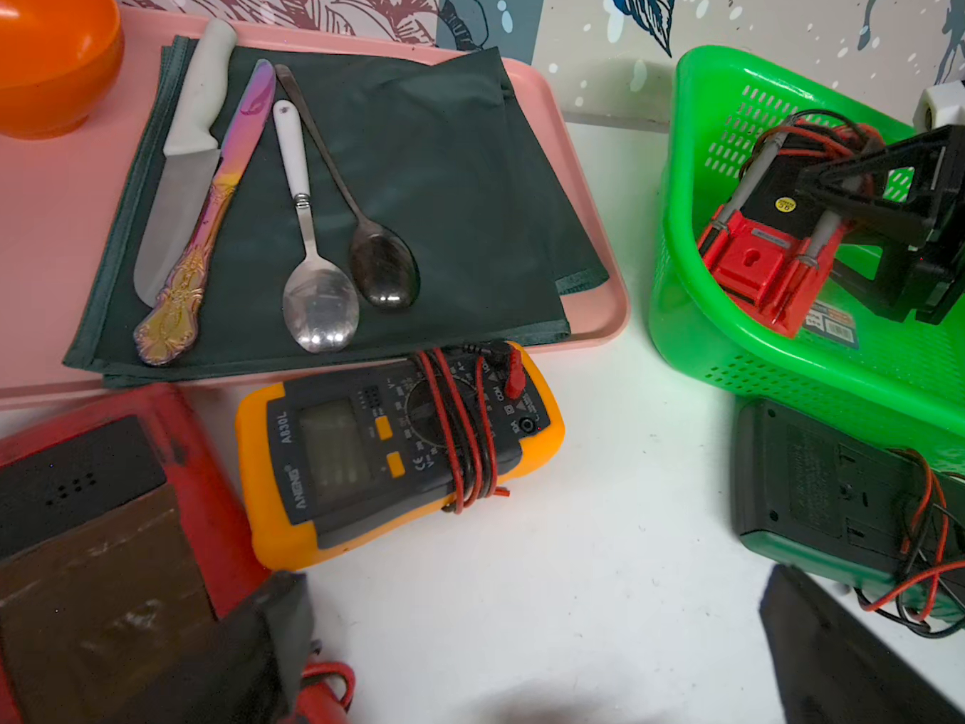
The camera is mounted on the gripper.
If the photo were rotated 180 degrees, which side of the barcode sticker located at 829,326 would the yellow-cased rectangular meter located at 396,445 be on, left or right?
right
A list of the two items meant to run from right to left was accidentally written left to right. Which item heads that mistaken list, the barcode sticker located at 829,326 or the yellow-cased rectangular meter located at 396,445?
the yellow-cased rectangular meter
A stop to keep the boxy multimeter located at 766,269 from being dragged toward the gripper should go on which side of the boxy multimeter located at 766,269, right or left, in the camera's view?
left
